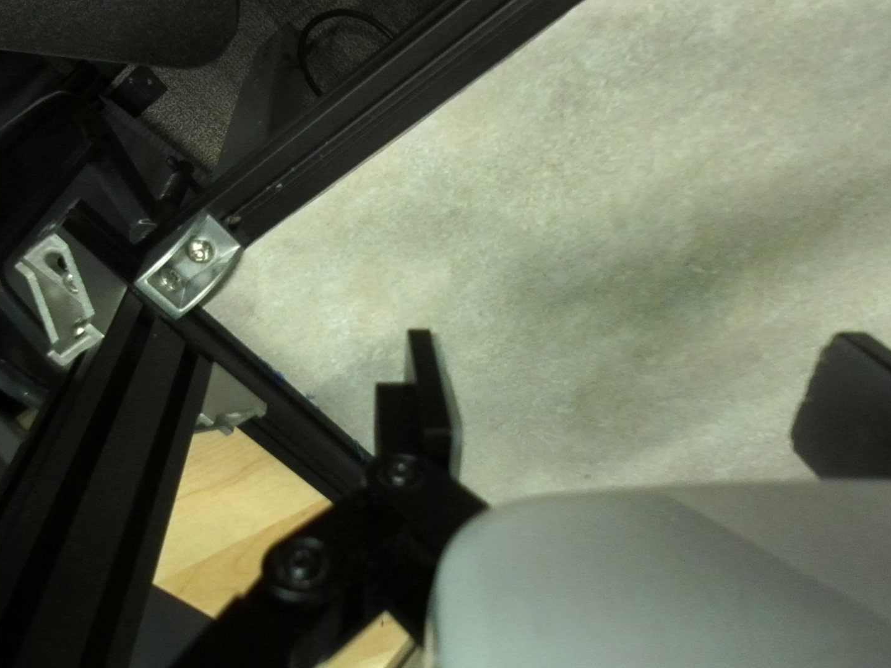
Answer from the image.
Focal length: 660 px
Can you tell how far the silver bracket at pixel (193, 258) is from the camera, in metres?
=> about 0.226m
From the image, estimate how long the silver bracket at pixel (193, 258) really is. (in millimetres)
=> about 34mm
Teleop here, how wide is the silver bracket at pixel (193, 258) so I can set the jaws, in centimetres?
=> about 2.3cm
